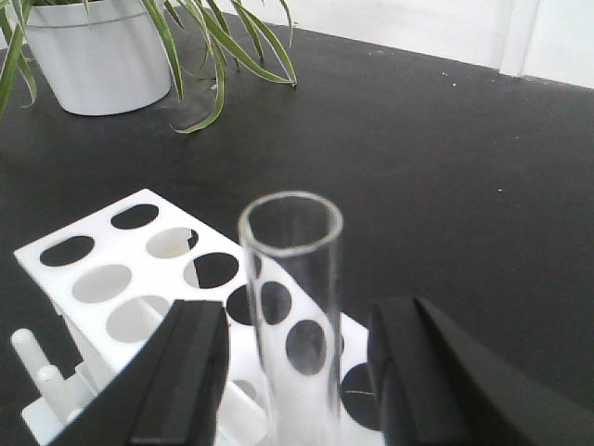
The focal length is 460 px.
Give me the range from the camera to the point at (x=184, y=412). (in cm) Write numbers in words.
Eight centimetres.

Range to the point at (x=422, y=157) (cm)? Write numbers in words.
Forty-five centimetres.

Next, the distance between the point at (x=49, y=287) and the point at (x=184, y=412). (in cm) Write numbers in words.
Fourteen centimetres.

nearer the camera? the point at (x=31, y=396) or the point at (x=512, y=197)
The point at (x=31, y=396).

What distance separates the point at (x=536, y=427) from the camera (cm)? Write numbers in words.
Six centimetres.

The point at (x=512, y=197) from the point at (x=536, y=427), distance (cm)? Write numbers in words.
Thirty-six centimetres.

